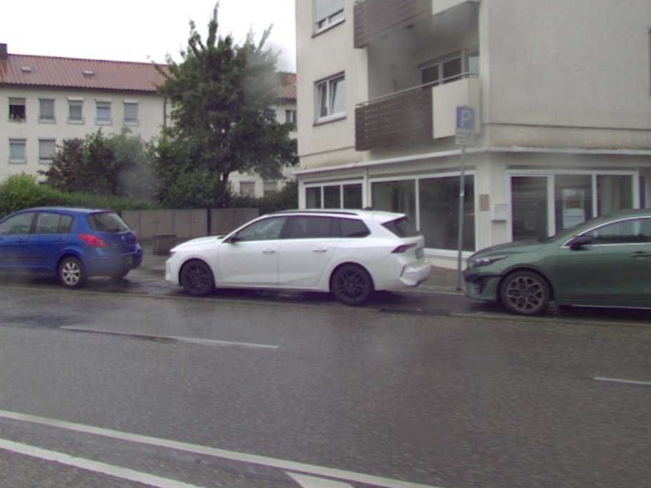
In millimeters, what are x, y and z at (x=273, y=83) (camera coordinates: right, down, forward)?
(-2106, -6343, 28588)

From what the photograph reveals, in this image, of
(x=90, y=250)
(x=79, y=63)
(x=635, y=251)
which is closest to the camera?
(x=635, y=251)

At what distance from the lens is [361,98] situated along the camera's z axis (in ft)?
65.0

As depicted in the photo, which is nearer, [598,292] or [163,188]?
[598,292]

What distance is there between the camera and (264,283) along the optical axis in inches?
458

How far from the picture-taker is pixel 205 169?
2853 cm

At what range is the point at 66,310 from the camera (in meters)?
13.1

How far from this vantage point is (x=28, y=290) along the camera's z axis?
13.2 metres

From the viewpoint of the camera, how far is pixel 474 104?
1542cm

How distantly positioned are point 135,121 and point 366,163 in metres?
30.8

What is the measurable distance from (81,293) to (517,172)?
30.6 feet

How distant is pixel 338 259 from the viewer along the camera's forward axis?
11.2 meters

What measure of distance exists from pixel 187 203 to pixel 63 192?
4.90 metres

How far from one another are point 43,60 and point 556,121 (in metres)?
41.1

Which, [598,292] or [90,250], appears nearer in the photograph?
[598,292]

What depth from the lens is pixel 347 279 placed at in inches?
444

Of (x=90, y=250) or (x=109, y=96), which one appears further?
(x=109, y=96)

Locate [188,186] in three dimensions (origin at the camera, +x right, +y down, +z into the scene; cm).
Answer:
(-553, -224, 2802)

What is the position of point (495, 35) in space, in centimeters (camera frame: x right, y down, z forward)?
(349, -426, 1534)

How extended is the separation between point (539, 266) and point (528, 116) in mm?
6429

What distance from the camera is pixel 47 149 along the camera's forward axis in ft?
143

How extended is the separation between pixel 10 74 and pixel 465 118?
3754 cm

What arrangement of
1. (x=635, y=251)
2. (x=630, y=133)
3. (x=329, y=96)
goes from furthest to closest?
(x=329, y=96)
(x=630, y=133)
(x=635, y=251)
